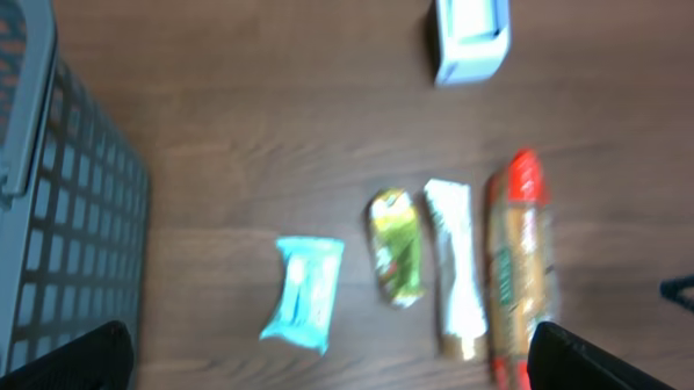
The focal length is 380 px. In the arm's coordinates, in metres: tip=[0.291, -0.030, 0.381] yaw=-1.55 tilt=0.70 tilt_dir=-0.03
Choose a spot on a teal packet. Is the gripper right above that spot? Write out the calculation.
Teal packet: pixel (297, 325)
Where the gripper would land: (310, 312)
Gap right in the image ≈ -0.014 m
Gap up in the image ≈ -0.016 m
Image right, in the arm's axes = (cos(yaw), sin(yaw)) = (cos(-1.55), sin(-1.55)) = (0.021, -1.000)
Image up, in the arm's axes = (-sin(yaw), cos(yaw)) = (1.000, 0.021)
Move = gap right × image right + gap up × image up = -0.014 × (0.021, -1.000) + (-0.016) × (1.000, 0.021) = (-0.016, 0.014) m
New position = tip + move = (0.291, -0.030) + (-0.016, 0.014) = (0.275, -0.016) m
Length of the move = √((-0.016)² + 0.014²) = 0.021 m
Lined up (within 0.02 m)? 0.021 ≥ 0.02, so no
